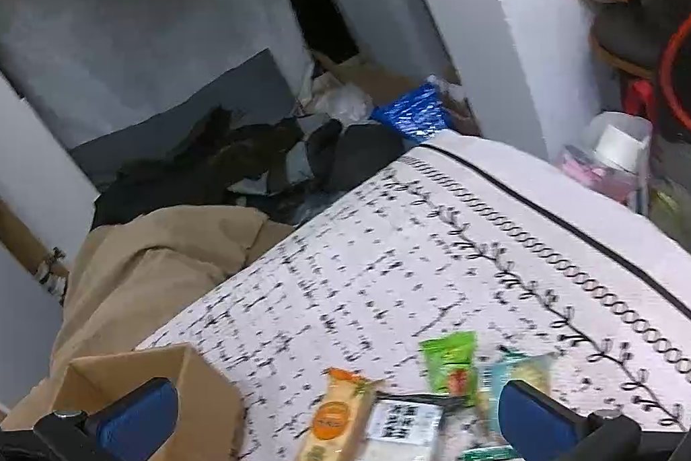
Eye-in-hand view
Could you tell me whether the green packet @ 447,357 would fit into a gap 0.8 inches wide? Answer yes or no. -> No.
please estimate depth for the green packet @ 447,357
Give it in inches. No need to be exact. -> 13 inches.
